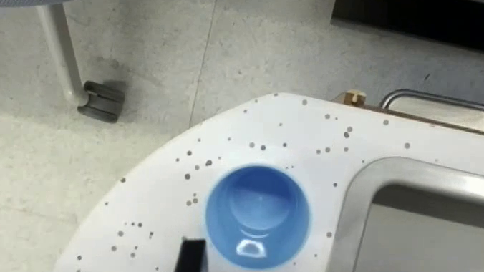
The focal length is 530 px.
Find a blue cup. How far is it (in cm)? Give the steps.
Location: (258, 212)
Opposite edges: (205, 217), (310, 217)
Size in the image = 310 - 205 = 105 px
Physical size ≈ 6.1 cm
Distance from the camera = focal length · physical size / size in the image = 530 · 6.1 / 105 = 30.8 cm
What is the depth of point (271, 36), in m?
0.83
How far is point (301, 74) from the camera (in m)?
0.83
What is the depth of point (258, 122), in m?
0.30
